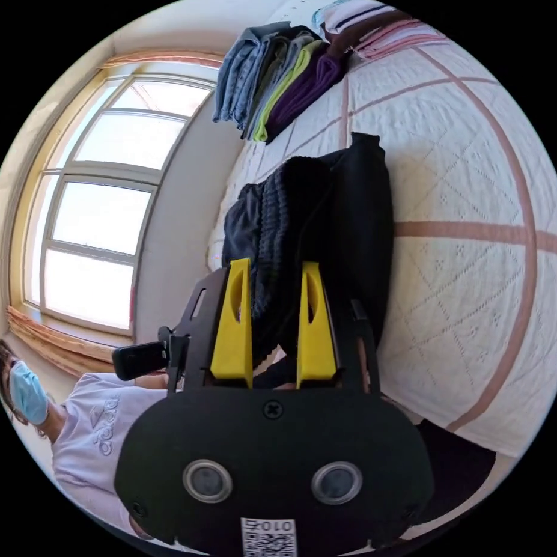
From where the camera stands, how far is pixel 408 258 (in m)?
0.109

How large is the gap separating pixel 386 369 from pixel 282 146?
1.701 ft

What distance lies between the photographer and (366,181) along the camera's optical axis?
0.347 ft

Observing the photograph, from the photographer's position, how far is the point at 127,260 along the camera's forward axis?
1110 millimetres

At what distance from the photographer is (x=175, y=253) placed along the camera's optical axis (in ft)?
3.790

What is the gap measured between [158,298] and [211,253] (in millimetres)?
651

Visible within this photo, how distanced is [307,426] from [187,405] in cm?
4.0

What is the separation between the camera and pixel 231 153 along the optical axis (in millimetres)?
1136

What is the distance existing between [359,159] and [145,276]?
1.489m

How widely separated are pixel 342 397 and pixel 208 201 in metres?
1.409

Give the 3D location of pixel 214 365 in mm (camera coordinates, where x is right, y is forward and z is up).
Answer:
(-26, 60, -35)

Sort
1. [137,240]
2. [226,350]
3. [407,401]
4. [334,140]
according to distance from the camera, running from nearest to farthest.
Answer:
[226,350]
[407,401]
[334,140]
[137,240]

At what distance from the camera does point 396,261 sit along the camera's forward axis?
117mm

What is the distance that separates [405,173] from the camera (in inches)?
4.28

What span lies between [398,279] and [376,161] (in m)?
0.098

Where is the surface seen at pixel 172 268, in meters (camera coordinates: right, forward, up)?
(-0.830, 1.162, 0.085)

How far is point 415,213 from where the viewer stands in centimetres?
10.3

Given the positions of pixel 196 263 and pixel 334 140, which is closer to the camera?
pixel 334 140

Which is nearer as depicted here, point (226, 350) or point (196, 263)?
point (226, 350)

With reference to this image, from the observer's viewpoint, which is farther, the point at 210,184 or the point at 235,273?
the point at 210,184

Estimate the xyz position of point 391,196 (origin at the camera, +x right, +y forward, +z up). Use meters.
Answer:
(0.102, 0.122, 0.075)

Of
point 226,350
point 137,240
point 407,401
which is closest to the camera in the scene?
point 226,350

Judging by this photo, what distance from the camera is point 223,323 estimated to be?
7.5 centimetres
